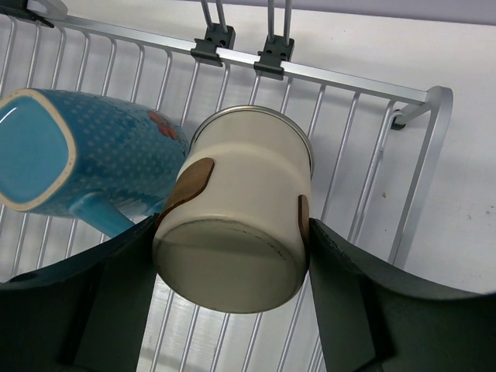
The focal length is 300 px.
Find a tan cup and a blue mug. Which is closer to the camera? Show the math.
Tan cup: at (239, 185), depth ≈ 11.3 cm
Blue mug: at (93, 162), depth ≈ 14.1 cm
Comparison: 11.3 < 14.1
Answer: tan cup
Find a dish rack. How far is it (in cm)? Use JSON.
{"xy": [349, 78], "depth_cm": 18.7}
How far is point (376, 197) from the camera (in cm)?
25.5
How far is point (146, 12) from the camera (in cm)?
28.1
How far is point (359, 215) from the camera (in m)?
0.26
